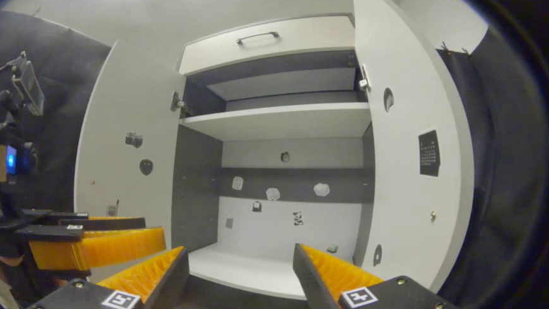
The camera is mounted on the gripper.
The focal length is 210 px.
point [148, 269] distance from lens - 3.4 inches
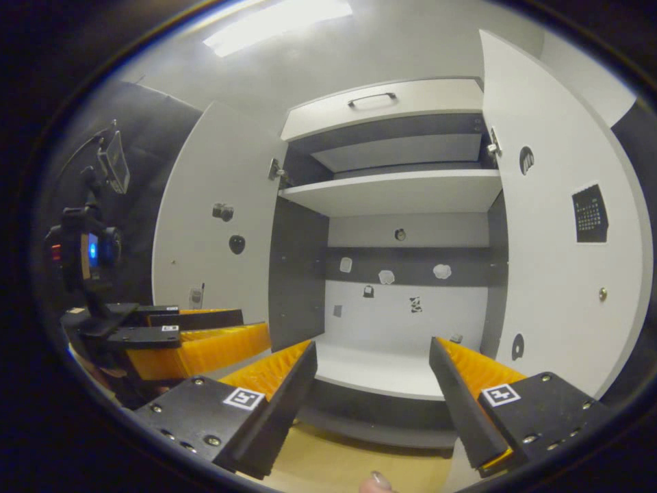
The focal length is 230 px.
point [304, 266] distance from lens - 23.7 inches
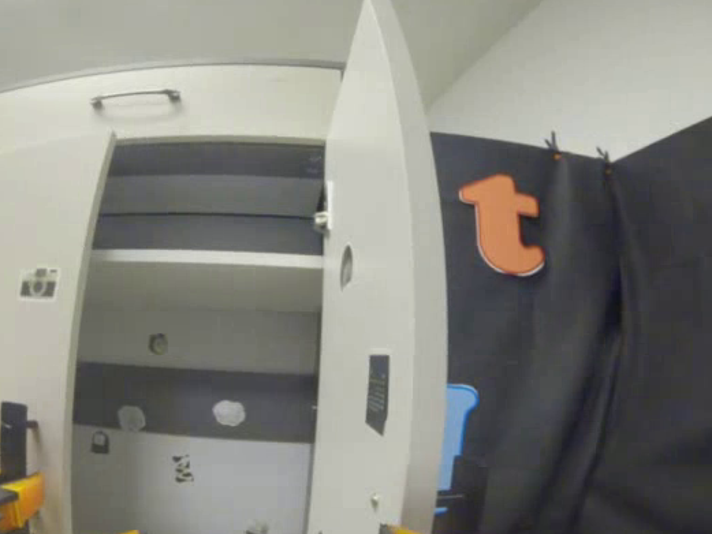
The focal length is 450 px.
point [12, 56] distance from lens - 50.0 inches
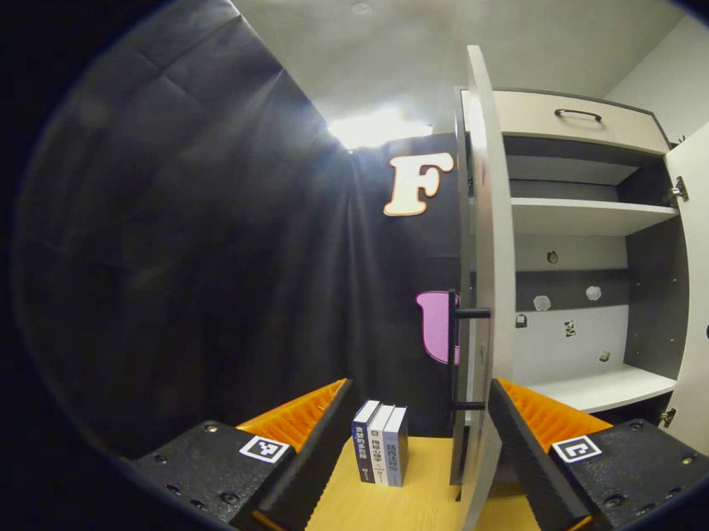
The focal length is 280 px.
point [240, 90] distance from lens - 20.8 inches
